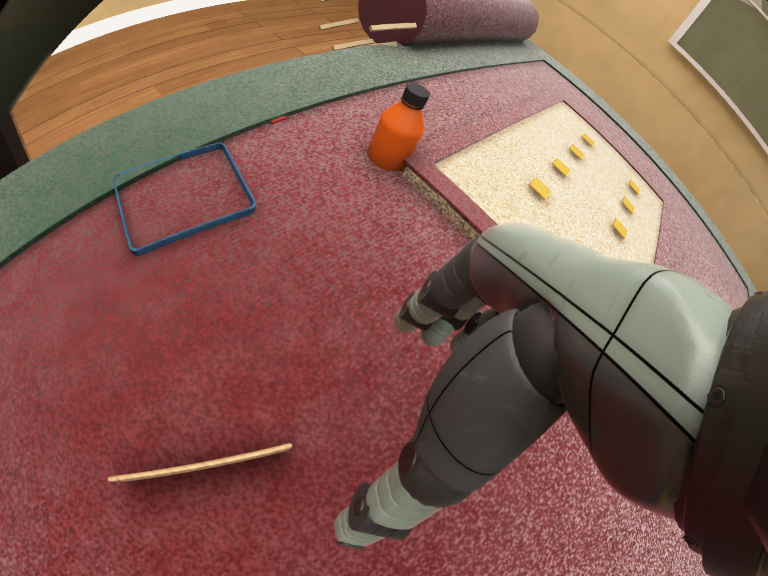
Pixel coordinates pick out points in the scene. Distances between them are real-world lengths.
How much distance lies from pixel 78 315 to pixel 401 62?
0.770 metres

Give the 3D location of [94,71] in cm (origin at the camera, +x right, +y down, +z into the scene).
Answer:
(-174.4, -130.4, 146.6)

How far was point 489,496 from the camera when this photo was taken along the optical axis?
0.346 m

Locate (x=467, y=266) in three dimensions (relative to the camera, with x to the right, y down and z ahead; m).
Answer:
(0.037, -0.009, 0.160)

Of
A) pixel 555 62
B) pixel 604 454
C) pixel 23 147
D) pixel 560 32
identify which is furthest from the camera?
pixel 560 32

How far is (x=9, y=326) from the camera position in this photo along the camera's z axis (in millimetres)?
249

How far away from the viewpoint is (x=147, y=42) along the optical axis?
1.719m

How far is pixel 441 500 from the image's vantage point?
0.336 ft

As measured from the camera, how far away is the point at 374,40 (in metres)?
0.813

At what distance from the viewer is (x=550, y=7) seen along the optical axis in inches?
86.16

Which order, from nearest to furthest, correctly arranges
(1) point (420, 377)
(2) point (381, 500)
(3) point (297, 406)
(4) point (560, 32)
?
(2) point (381, 500) < (3) point (297, 406) < (1) point (420, 377) < (4) point (560, 32)

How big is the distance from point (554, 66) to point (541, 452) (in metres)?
1.440

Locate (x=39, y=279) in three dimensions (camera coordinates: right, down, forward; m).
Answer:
(-0.385, -0.009, 0.285)

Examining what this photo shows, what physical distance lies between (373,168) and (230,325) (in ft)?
1.013

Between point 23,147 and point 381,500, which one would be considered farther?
point 23,147

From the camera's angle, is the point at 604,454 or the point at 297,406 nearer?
the point at 604,454

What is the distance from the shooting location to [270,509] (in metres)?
0.278

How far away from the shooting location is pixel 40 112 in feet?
3.999

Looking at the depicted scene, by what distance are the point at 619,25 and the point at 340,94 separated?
2.919 meters

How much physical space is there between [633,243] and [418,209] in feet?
1.712

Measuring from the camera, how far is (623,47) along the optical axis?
2.047m

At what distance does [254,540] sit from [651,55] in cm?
341.4

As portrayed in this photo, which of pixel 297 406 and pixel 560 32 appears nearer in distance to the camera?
pixel 297 406
